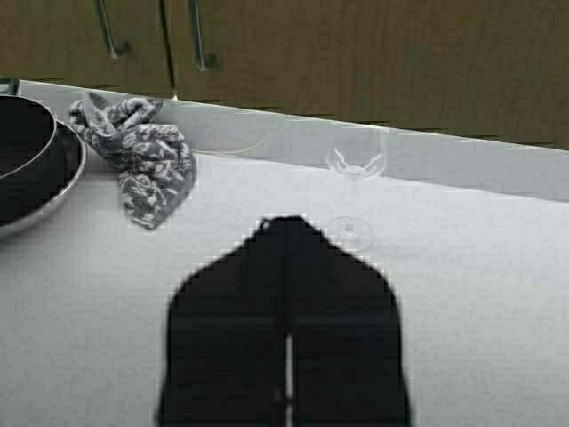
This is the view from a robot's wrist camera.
| measured depth of point [341, 214] | 0.823 metres. |
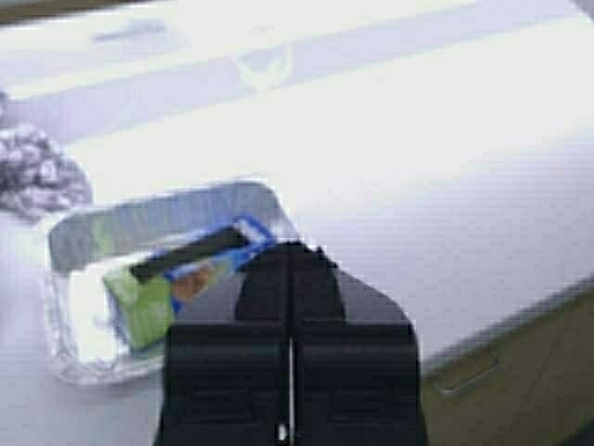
| measured depth of point [488, 290] | 0.703 metres. |
